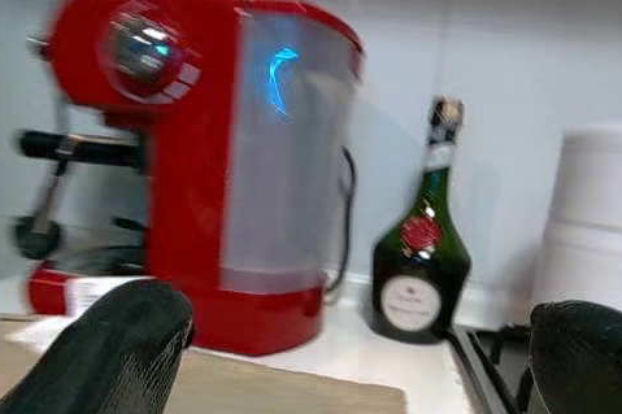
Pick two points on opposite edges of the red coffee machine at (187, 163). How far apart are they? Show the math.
True size ≈ 33.1 cm
Endpoints: (21, 138), (337, 187)
Size in pixels = √((337 - 21)² + (187 - 138)²) = 320 px
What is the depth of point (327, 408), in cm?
35.8
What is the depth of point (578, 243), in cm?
38.8
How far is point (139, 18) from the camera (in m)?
0.404
